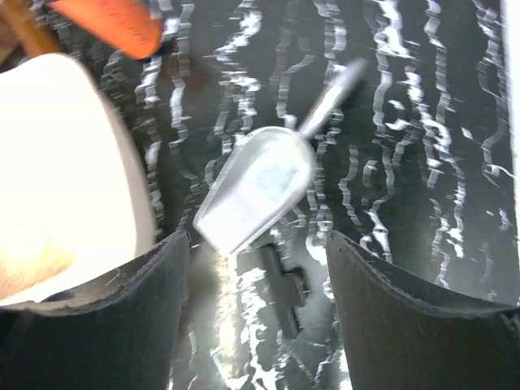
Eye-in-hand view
If the end effector travels 80 mm straight along where it's pointed, does it stop short of the grey metal scoop? True or false?
True.
Give the horizontal offset in the image from the fingertips to the grey metal scoop.
Right: 5 mm.
